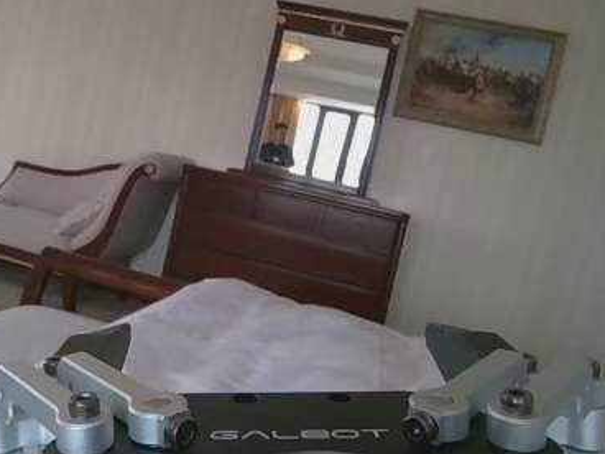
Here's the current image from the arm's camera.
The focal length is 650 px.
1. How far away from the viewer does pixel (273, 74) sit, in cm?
The camera is 358.7 cm from pixel (273, 74).
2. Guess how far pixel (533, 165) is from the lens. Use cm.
The camera is 354.0 cm from pixel (533, 165).
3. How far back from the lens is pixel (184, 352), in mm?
That's 1100 mm.
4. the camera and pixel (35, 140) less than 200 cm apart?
No
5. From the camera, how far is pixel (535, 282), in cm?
Pixel (535, 282) sits about 357.2 cm away.
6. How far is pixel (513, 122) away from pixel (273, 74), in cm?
That's roughly 131.3 cm.
